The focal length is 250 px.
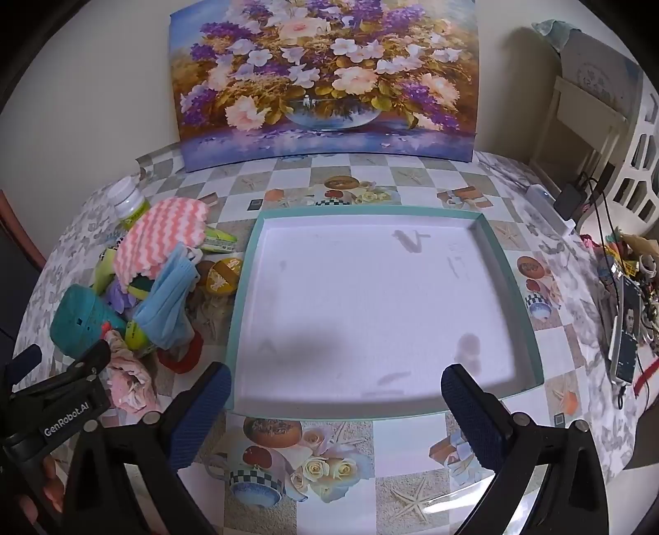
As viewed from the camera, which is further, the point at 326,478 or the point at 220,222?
the point at 220,222

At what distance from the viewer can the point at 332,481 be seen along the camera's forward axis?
16.6cm

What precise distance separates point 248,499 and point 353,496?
91 millimetres

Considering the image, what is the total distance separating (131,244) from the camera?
0.733ft

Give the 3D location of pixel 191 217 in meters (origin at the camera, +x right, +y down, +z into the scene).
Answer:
(-0.158, -0.081, 0.240)

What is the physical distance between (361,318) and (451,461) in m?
0.163

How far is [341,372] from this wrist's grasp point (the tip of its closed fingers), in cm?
9.4

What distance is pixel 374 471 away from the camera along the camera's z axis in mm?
169

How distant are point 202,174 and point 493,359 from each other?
556mm

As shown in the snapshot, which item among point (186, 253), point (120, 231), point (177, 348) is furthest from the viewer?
point (120, 231)

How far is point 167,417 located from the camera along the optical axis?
0.062 meters

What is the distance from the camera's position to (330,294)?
0.258m

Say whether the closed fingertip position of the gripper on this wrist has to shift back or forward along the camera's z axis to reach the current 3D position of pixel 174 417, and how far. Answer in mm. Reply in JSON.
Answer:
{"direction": "back", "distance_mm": 66}

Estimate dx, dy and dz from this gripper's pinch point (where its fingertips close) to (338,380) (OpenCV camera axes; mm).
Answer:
(3, 42, 83)

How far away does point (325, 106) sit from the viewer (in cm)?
35.8

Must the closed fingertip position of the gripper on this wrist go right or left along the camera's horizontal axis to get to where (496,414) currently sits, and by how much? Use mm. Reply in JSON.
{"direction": "right", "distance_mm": 50}

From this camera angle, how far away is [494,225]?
12.39 inches

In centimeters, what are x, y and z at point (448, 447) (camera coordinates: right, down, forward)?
(10.1, 13.9, 17.4)

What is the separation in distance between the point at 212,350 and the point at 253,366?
5.1 centimetres

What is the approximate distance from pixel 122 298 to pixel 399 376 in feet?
1.056

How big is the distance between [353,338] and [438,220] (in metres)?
0.194

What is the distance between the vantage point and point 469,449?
171 mm

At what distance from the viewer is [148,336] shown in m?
0.169

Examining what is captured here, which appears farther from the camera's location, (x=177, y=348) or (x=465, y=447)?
(x=177, y=348)

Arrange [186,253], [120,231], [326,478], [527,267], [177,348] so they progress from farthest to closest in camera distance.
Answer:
[120,231] → [527,267] → [177,348] → [186,253] → [326,478]

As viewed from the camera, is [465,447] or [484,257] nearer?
[465,447]

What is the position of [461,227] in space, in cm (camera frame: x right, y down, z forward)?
(17.4, -8.5, 30.7)
